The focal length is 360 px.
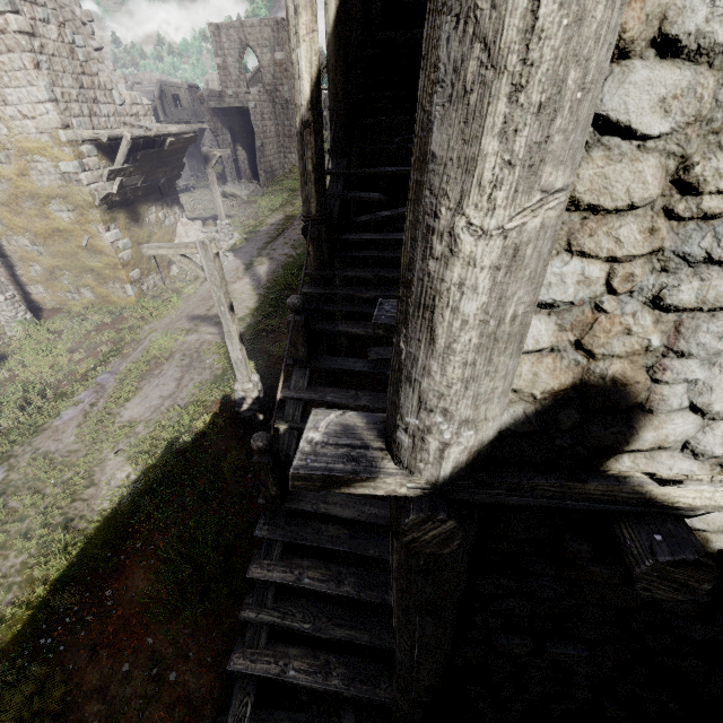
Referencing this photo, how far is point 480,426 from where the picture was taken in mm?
1579

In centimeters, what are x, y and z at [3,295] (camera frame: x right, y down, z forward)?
(-1389, -257, 1405)

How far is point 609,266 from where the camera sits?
4.15 feet

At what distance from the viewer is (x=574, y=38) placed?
0.89 meters

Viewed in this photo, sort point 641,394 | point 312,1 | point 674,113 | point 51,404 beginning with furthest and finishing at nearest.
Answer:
point 51,404
point 312,1
point 641,394
point 674,113

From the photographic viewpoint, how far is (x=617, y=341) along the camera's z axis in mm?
1394

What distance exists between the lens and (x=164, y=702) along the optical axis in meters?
5.24

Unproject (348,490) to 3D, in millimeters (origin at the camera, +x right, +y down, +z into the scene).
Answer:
(-67, 671, 1876)

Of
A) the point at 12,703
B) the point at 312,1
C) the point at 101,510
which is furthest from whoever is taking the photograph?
the point at 101,510

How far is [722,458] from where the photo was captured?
62.4 inches

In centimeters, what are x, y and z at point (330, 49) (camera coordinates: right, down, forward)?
(-58, -583, 675)

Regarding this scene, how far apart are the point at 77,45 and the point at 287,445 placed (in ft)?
67.2

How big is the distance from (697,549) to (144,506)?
916 cm

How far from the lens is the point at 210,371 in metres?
11.6

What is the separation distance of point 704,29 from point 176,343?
13.8 meters

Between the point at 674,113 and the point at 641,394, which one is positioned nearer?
the point at 674,113

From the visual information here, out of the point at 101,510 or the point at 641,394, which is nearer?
the point at 641,394

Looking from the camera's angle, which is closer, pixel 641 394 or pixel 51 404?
pixel 641 394

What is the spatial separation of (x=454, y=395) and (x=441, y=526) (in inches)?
27.0

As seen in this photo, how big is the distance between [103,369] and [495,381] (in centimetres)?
1384

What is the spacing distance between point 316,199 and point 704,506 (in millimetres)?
6002

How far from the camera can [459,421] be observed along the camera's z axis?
5.07 ft

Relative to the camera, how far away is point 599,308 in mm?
1342
